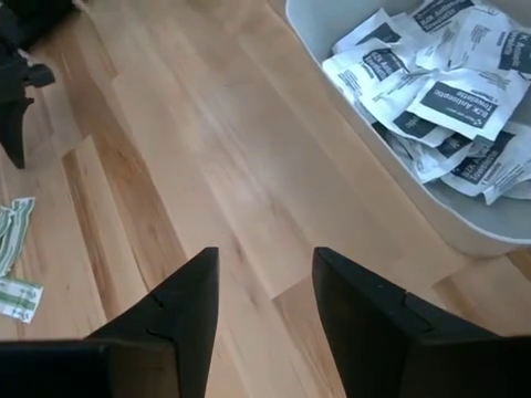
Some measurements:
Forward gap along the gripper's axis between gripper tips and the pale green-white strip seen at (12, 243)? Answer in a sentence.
For the fingertips to be even with the pale green-white strip seen at (12, 243), the arm must advance 23.7 cm.
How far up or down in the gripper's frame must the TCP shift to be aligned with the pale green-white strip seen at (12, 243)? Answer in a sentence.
The TCP, moving up or down in the gripper's frame to center on the pale green-white strip seen at (12, 243), needs to go 12.0 cm down.
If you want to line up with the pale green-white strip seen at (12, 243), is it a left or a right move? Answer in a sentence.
In the photo, the pale green-white strip seen at (12, 243) is found to the left of the gripper.
